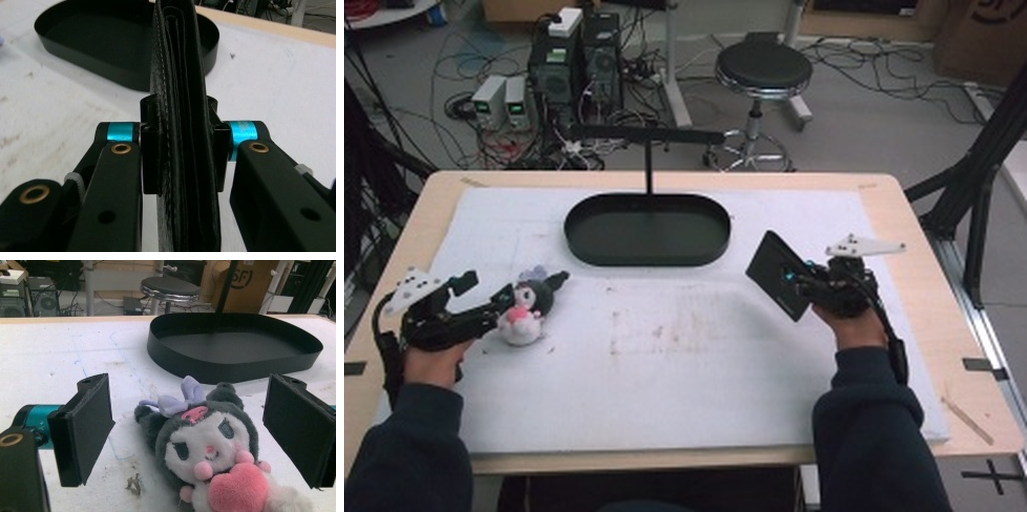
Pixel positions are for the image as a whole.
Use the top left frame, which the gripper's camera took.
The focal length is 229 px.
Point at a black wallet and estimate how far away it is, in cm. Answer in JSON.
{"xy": [180, 94], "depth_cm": 8.8}
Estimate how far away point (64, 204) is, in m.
0.06
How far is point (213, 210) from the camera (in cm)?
7.4
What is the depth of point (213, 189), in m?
0.08
